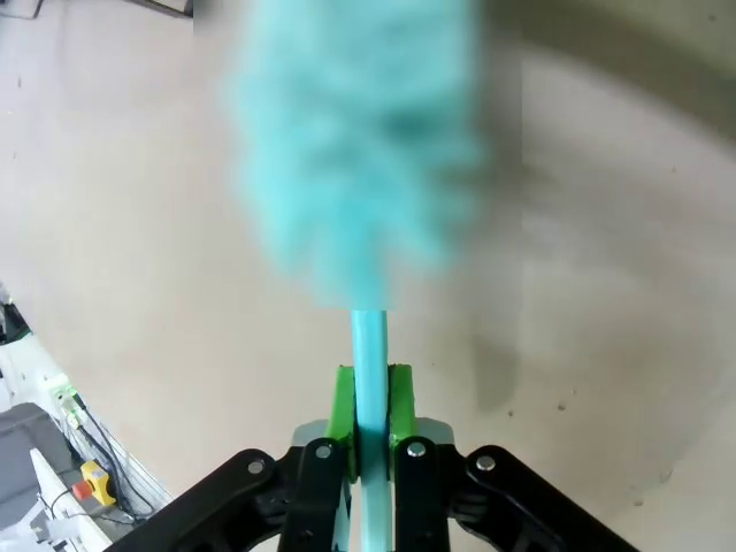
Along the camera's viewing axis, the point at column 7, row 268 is 18.6 inches out.
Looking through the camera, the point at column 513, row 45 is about 6.4 inches away.
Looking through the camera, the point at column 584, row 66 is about 5.9 inches away.
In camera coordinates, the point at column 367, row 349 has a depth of 4.5 inches.
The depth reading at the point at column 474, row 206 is 7.3 inches.
